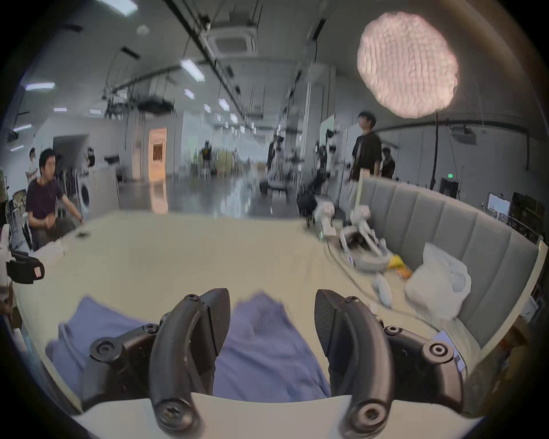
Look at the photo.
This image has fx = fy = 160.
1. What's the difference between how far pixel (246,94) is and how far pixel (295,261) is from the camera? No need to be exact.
It's 493 cm deeper.
